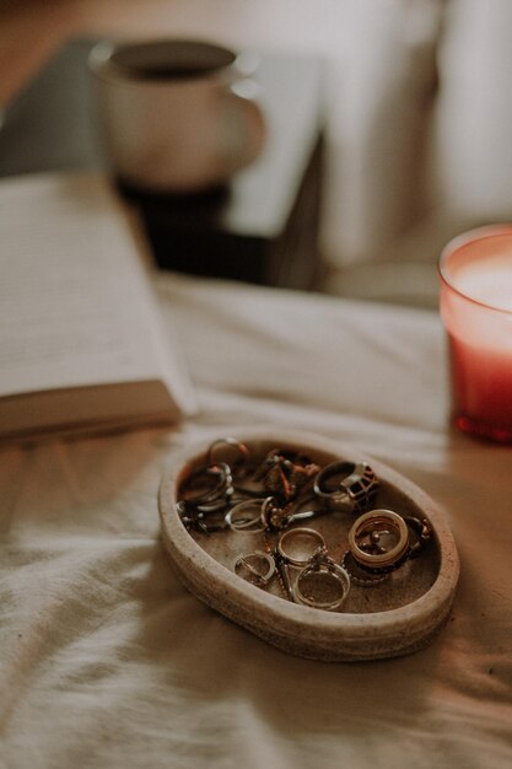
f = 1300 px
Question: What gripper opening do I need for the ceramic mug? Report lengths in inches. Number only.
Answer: 4

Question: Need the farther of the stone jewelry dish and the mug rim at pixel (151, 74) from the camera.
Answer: mug rim

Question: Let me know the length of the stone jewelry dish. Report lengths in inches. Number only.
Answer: 4

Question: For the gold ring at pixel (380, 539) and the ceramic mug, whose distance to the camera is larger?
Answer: ceramic mug

